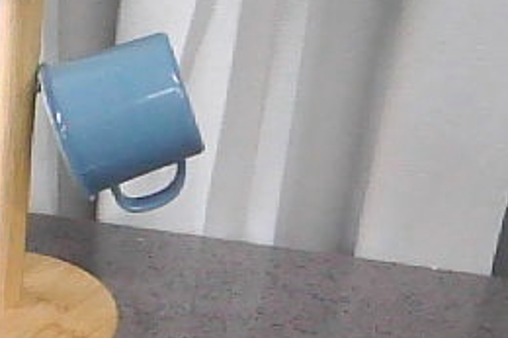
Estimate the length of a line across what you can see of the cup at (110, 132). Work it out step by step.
Physical size: about 6.7 cm
Edge pixels: (61, 149), (191, 106)
Size in the image = sqrt((191 - 61)^2 + (149 - 106)^2) = 137 px
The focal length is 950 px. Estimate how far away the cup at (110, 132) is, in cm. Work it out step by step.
Depth = focal length * physical size / size in the image = 950 * 6.7 / 137 = 46.5 cm
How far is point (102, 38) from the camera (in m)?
0.655
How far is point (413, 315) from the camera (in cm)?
60.8
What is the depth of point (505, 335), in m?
0.602
